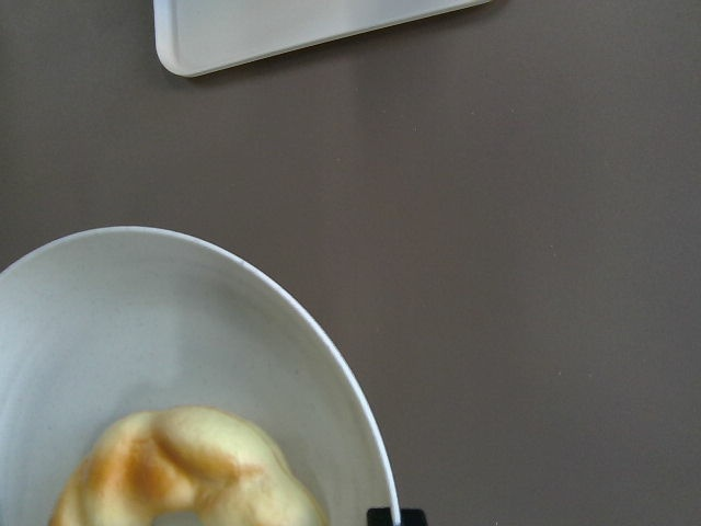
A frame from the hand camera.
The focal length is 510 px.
i need the depth for the point at (516, 409)
Answer in a sentence.

It's about 12.9 inches away.

How far away does the point at (65, 92) sit from the point where this was shot? Answer in a sentence.

I'd estimate 18.5 inches.

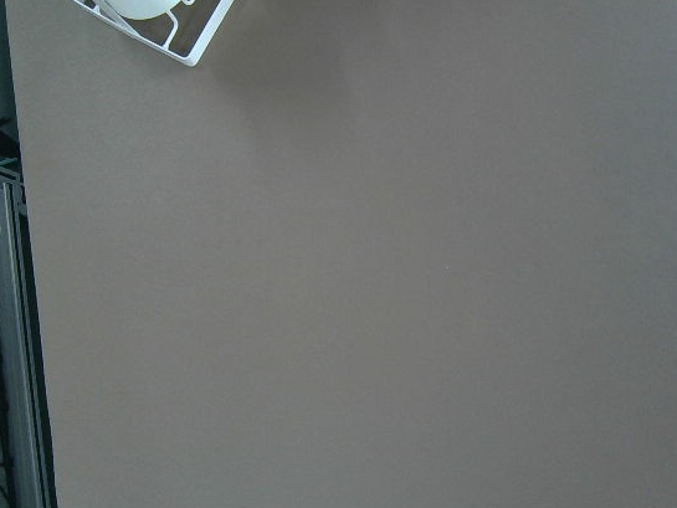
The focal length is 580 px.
i need the depth for the point at (326, 390)
Answer in a sentence.

It's about 17.3 inches away.

How far away does the point at (203, 323) sit from the point where this was shot? Answer in a sentence.

I'd estimate 18.3 inches.

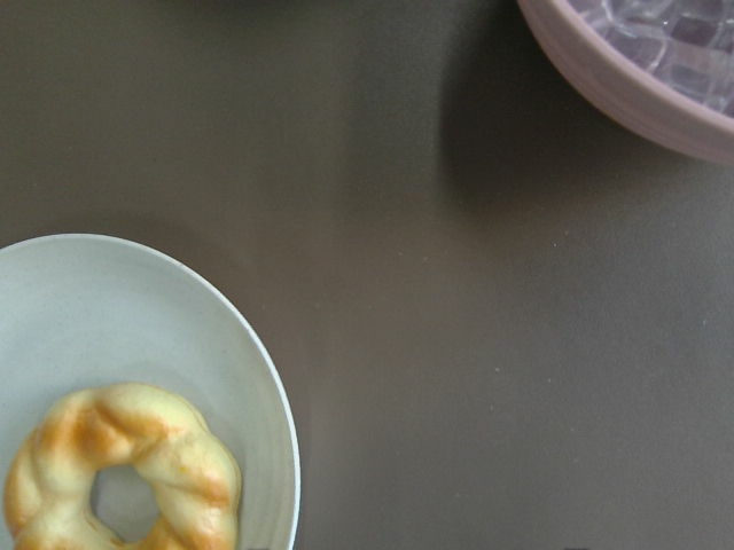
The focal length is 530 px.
i need the depth for the point at (385, 340)
Answer in a sentence.

It's about 9.2 inches away.

How far away does the point at (59, 97) sit from the point where this was shot? Answer in a sentence.

I'd estimate 10.3 inches.

